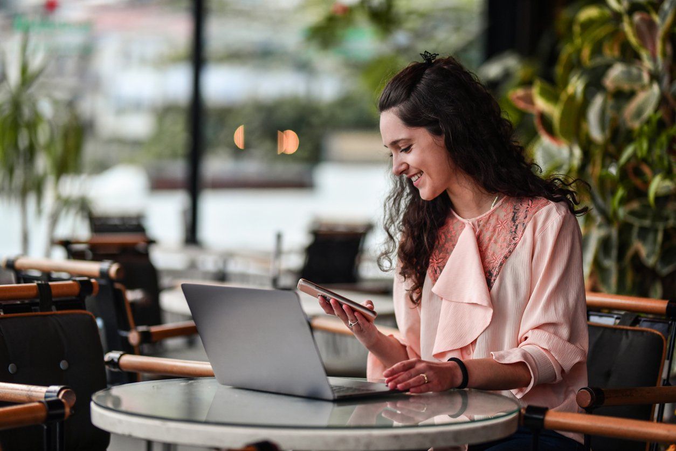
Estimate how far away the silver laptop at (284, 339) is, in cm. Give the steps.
Endpoints: (181, 286), (393, 391)
Physical size ≈ 38.3 cm
Size in pixels = √((393 - 181)² + (391 - 286)²) = 237 px
Focal length ≈ 1780 px
Distance = focal length · physical size / size in pixels = 1780 · 38.3 / 237 = 287.7 cm
